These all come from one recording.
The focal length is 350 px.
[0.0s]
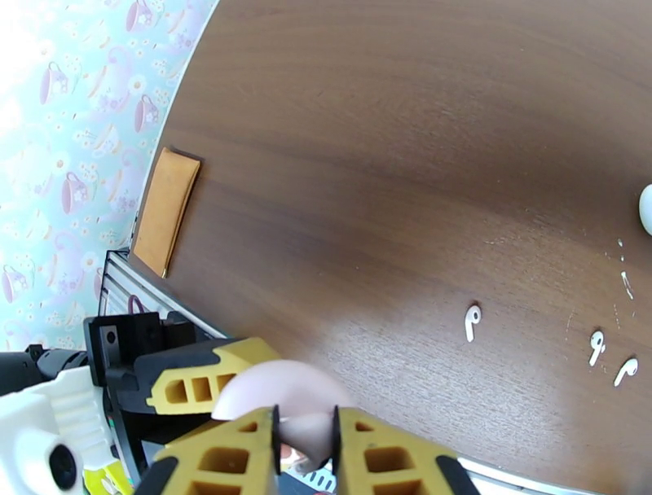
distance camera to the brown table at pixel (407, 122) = 12.4 in.
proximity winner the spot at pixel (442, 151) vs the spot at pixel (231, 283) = The spot at pixel (442, 151).
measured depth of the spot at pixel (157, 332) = 6.7 in.
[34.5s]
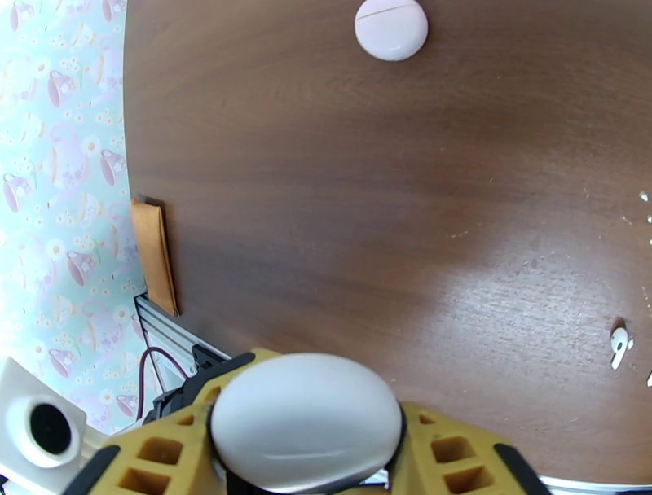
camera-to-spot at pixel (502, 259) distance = 7.6 in.
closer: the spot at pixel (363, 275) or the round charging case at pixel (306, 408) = The round charging case at pixel (306, 408).
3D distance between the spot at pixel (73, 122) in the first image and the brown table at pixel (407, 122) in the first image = 19.2 in.
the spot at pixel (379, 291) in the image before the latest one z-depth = 12.6 in.
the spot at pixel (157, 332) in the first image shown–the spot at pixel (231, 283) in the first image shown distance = 9.2 in.
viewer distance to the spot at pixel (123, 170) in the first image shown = 20.6 in.
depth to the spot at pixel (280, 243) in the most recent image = 12.2 in.
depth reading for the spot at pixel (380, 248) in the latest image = 9.8 in.
